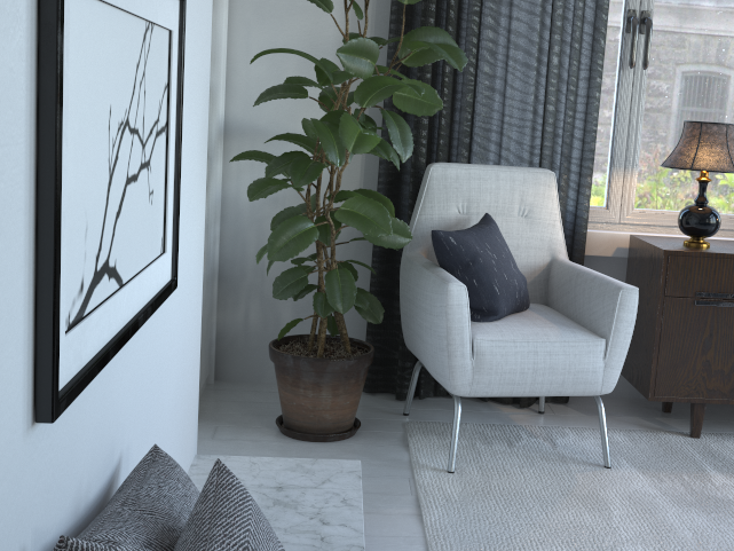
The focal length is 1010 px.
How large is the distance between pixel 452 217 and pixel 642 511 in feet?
3.63

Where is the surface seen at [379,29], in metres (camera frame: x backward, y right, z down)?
(-3.42, 0.04, -0.83)

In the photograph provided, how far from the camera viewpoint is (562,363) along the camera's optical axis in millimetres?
2794

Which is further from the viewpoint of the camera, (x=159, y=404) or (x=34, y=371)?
(x=159, y=404)

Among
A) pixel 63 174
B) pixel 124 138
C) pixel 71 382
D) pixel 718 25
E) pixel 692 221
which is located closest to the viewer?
pixel 63 174

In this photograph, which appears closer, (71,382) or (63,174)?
(63,174)

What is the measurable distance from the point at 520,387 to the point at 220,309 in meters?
1.22

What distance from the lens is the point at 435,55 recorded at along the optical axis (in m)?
2.86

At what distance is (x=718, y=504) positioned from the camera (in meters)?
2.63

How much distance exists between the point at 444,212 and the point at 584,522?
1.12 metres

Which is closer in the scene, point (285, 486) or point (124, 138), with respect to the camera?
point (124, 138)

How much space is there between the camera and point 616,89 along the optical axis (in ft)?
11.4

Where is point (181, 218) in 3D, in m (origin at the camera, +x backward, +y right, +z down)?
(-1.99, -0.36, -0.11)

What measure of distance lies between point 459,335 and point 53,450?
1.68m

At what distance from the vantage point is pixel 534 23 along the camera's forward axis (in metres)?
3.26

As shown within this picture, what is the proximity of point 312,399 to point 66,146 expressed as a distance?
6.44ft

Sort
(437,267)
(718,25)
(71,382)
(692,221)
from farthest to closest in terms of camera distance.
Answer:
(718,25)
(692,221)
(437,267)
(71,382)

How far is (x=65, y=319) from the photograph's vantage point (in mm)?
1110

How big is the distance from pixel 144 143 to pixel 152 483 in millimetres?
482

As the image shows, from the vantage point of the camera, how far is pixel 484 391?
2.78m

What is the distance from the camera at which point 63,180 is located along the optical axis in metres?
1.07

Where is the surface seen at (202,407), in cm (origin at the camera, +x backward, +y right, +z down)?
(-329, -52, 42)

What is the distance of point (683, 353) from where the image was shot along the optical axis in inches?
123
